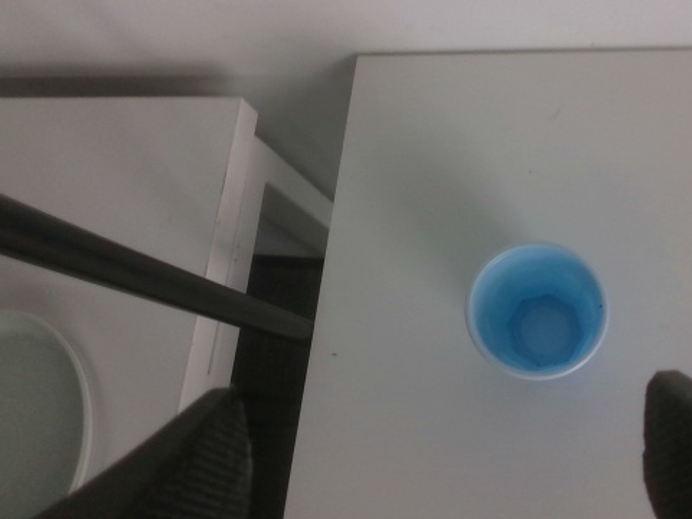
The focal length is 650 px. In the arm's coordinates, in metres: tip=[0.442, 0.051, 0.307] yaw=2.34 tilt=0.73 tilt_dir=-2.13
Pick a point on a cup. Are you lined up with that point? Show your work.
Cup: at (537, 312)
Where the gripper would land, going straight down: (554, 455)
Error right in the picture ≈ -0.002 m
Error up in the picture ≈ 0.084 m
Picture right, in the arm's axes = (cos(yaw), sin(yaw)) = (cos(2.34), sin(2.34)) = (-0.696, 0.718)
Picture up, in the arm's axes = (-sin(yaw), cos(yaw)) = (-0.718, -0.696)
Move = error right × picture right + error up × picture up = -0.002 × (-0.696, 0.718) + 0.084 × (-0.718, -0.696) = (-0.059, -0.060) m
Goal = tip + move = (0.442, 0.051) + (-0.059, -0.060) = (0.383, -0.009) m
Distance to move = √((-0.059)² + (-0.060)²) = 0.084 m
Lined up (within 0.02 m)? 0.084 ≥ 0.02, so no
